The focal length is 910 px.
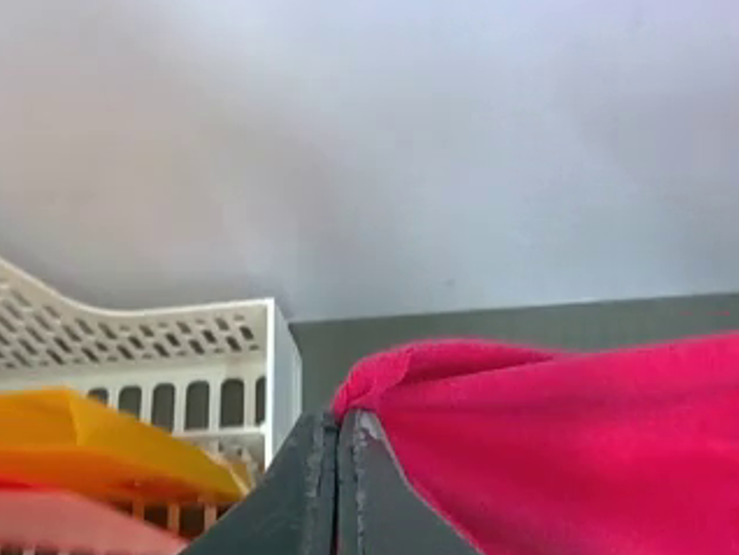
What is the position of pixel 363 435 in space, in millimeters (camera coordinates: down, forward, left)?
(22, 128, 1)

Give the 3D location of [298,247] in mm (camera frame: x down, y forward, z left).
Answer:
(-18, 538, 42)

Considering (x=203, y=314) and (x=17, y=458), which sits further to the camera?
(x=203, y=314)

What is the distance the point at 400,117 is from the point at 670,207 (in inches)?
6.90

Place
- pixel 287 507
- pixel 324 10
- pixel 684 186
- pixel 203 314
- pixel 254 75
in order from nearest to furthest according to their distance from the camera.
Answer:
pixel 287 507, pixel 324 10, pixel 254 75, pixel 684 186, pixel 203 314

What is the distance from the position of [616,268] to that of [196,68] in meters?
0.298

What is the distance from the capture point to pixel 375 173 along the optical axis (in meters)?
0.477

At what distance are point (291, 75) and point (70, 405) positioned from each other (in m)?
0.200

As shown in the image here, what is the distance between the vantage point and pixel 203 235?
0.524 m

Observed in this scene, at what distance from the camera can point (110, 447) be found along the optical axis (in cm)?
28.5

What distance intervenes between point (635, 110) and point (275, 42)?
0.175 metres

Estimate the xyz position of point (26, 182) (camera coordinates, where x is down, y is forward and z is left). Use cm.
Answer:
(-5.0, 47.0, 18.0)

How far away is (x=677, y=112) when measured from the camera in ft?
1.453

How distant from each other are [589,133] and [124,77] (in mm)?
224

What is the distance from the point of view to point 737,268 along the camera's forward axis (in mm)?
577

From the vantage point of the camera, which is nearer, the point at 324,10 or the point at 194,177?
the point at 324,10

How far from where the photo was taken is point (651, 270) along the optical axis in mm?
576

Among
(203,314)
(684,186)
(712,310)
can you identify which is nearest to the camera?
(684,186)

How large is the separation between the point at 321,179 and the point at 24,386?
25.8 centimetres

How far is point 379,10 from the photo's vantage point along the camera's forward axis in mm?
379

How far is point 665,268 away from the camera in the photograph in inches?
22.59

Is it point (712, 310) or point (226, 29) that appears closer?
point (226, 29)

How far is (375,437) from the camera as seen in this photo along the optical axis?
0.417 feet
